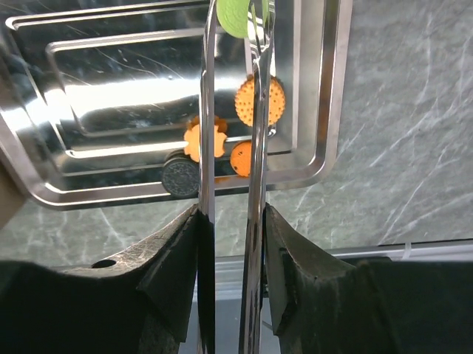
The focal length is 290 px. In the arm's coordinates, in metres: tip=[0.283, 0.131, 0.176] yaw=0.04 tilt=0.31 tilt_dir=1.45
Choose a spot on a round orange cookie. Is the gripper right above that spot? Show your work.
Round orange cookie: pixel (240, 156)
Spot straight below the gripper: (229, 103)
Offset right in the image: about 0.010 m
Offset up in the image: about -0.057 m
Image right, in the arm's axes = (cos(yaw), sin(yaw)) = (cos(0.04), sin(0.04)) = (0.999, 0.040)
Image up, in the arm's axes = (-sin(yaw), cos(yaw)) = (-0.040, 0.999)
Move = offset right * image right + offset up * image up = 0.010 * (0.999, 0.040) + (-0.057) * (-0.040, 0.999) = (0.012, -0.057) m
New position = tip + move = (0.283, 0.131) + (0.012, -0.057) = (0.295, 0.074) m
Length of the move = sqrt(0.012^2 + (-0.057)^2) = 0.058 m
Lined up (within 0.02 m)? 0.058 >= 0.02, so no
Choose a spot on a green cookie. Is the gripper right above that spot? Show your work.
Green cookie: pixel (232, 11)
Spot straight below the gripper: (229, 103)
Offset right in the image: about 0.004 m
Offset up in the image: about 0.080 m
Image right, in the arm's axes = (cos(yaw), sin(yaw)) = (cos(0.04), sin(0.04)) = (0.999, 0.040)
Image up, in the arm's axes = (-sin(yaw), cos(yaw)) = (-0.040, 0.999)
Move = offset right * image right + offset up * image up = 0.004 * (0.999, 0.040) + 0.080 * (-0.040, 0.999) = (0.001, 0.080) m
New position = tip + move = (0.283, 0.131) + (0.001, 0.080) = (0.284, 0.211) m
Length of the move = sqrt(0.001^2 + 0.080^2) = 0.080 m
Lined up (within 0.02 m)? 0.080 >= 0.02, so no
